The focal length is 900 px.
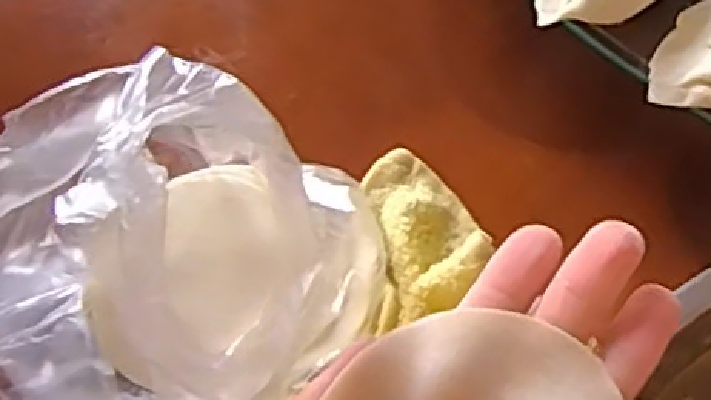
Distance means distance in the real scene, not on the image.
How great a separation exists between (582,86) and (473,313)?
0.179 meters

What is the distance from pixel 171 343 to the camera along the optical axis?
0.650 feet

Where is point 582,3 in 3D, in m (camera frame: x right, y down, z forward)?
(0.079, -0.068, 0.309)

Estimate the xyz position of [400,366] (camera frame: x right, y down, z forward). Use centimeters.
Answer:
(1.1, 3.9, 21.2)

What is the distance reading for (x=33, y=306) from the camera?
31.7 centimetres

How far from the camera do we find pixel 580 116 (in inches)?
14.05

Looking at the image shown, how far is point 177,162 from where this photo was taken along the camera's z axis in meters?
0.353

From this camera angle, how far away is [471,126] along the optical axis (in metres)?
0.357

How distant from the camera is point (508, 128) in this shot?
35.7cm

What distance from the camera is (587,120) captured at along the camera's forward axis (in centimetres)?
35.6

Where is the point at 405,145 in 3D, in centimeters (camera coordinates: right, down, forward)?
(2.0, -2.1, 35.2)

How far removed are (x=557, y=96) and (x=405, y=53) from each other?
0.213 feet

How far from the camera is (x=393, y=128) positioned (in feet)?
1.167

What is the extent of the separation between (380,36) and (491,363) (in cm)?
20.1

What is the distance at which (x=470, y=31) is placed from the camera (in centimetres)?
37.6
